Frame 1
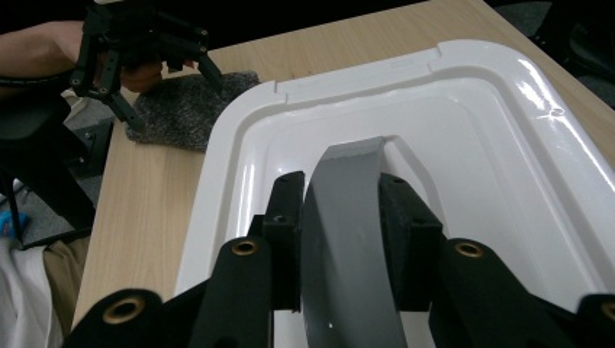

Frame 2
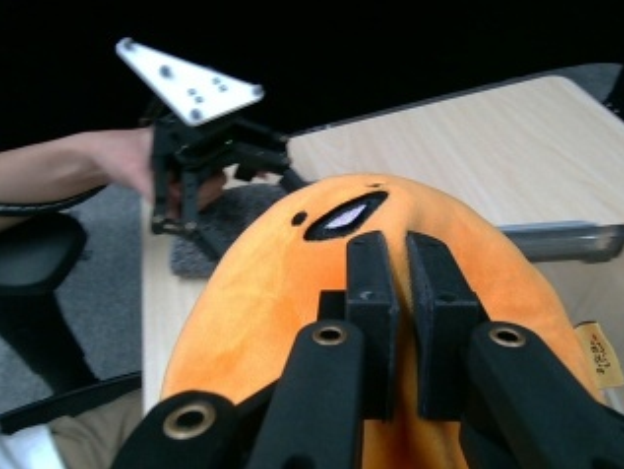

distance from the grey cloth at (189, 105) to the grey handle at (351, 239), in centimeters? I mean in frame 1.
approximately 35.9 centimeters
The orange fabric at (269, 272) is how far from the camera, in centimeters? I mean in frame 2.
approximately 12.9 centimeters
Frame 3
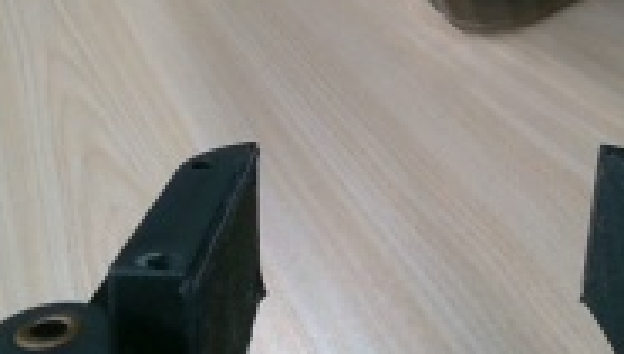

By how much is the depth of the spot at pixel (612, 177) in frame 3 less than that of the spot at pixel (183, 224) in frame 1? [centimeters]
24.0 centimeters
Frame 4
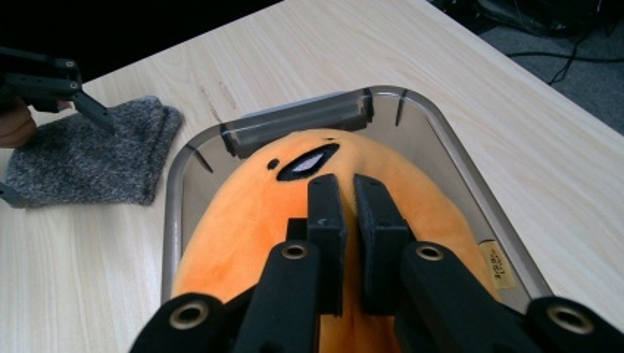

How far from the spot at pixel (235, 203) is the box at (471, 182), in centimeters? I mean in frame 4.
approximately 12.0 centimeters
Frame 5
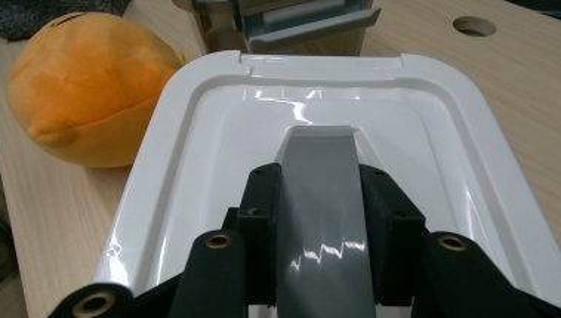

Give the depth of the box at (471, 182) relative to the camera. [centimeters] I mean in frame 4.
approximately 16.6 centimeters
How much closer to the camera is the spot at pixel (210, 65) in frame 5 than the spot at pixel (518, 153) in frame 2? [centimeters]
32.7 centimeters
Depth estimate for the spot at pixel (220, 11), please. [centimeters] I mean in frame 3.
approximately 30.6 centimeters
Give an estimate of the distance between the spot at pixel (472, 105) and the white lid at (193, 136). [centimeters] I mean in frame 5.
approximately 13.8 centimeters
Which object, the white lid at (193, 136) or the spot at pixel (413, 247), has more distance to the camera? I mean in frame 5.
the white lid at (193, 136)
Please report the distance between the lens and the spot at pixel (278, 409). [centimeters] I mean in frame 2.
approximately 5.7 centimeters
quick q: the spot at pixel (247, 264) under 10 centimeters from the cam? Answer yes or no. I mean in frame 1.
yes
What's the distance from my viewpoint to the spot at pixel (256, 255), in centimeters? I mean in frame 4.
approximately 9.7 centimeters
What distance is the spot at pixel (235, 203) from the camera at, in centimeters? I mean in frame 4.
approximately 12.8 centimeters
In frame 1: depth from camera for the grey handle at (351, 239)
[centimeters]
approximately 7.6 centimeters
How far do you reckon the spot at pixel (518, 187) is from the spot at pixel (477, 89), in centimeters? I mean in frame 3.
approximately 4.0 centimeters
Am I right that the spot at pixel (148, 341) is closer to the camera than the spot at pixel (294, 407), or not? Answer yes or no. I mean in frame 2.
no
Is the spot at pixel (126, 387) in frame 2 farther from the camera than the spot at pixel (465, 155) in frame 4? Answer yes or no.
yes
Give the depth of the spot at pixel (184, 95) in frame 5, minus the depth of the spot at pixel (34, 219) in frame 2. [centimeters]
-27.7 centimeters
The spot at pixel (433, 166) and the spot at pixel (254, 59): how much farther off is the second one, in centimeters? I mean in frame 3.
approximately 6.7 centimeters
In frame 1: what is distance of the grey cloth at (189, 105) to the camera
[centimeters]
approximately 38.5 centimeters
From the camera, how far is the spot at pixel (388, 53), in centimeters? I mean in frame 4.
approximately 40.8 centimeters
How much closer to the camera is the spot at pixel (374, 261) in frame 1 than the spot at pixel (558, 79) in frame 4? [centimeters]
117.5 centimeters
